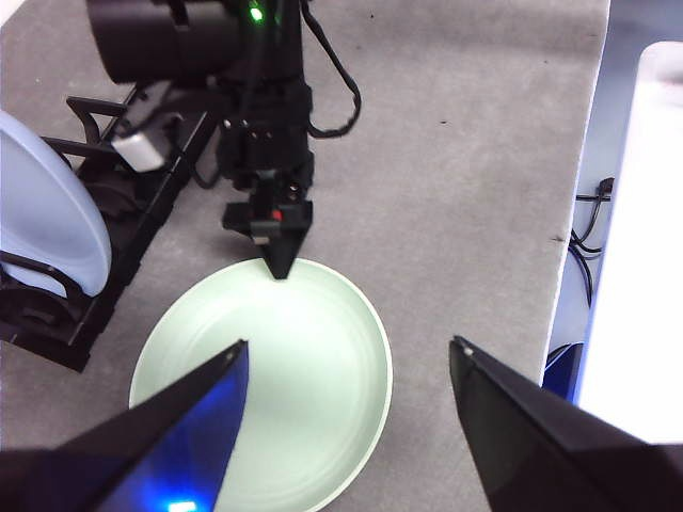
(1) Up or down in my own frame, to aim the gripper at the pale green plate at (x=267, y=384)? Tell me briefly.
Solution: You'd move down.
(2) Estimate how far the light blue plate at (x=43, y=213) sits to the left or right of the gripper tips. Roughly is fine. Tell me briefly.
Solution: Should be 25 cm to the left.
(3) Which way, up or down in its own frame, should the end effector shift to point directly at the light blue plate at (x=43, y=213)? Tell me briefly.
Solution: Shift down.
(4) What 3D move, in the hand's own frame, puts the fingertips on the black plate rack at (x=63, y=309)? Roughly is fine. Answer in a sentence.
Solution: You'd move 25 cm to the left, 12 cm down and 27 cm forward.
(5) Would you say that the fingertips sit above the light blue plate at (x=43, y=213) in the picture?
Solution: No.
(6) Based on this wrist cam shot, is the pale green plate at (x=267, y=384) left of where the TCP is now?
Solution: yes
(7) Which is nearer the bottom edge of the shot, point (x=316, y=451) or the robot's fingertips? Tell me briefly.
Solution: Point (x=316, y=451) is closer to the bottom edge than the robot's fingertips.
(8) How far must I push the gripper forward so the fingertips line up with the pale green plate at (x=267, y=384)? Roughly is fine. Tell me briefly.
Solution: 21 cm.
